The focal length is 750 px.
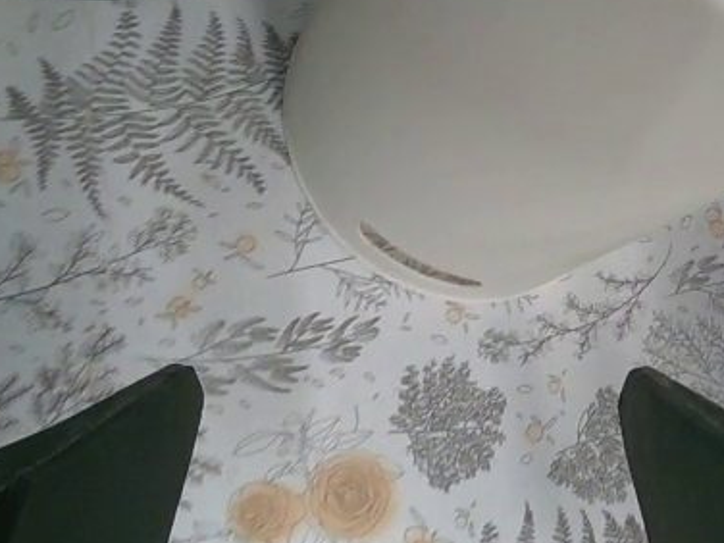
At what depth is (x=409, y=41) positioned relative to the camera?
22.6 centimetres

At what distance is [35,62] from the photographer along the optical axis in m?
0.352

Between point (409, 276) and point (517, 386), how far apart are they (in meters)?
0.082

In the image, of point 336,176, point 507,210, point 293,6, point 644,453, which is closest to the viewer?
point 644,453

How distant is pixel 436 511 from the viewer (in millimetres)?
355

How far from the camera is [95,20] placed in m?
0.361

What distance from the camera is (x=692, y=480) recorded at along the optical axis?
108 millimetres

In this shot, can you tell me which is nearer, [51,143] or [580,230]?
[580,230]

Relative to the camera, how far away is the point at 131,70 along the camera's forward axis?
0.361 metres

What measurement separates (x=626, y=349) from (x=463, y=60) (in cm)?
23.7

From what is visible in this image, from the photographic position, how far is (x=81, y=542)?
10.2 centimetres

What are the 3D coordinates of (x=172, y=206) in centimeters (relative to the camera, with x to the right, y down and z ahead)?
(-8.7, -3.0, 35.4)

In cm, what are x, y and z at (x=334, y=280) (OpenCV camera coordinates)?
(-1.3, 0.4, 36.4)

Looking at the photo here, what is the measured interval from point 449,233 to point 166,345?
5.49 inches

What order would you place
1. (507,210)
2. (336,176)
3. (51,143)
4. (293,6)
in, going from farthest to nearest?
1. (293,6)
2. (51,143)
3. (336,176)
4. (507,210)

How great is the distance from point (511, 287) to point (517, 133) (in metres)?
0.155

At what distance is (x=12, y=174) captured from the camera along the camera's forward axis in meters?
0.342

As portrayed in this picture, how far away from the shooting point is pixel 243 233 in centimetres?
35.9

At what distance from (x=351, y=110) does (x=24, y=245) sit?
161mm

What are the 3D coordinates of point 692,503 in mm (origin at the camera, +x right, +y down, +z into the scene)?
(50, 35, 108)

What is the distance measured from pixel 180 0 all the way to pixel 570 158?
238 mm

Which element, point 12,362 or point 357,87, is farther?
point 12,362

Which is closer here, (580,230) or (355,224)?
(580,230)
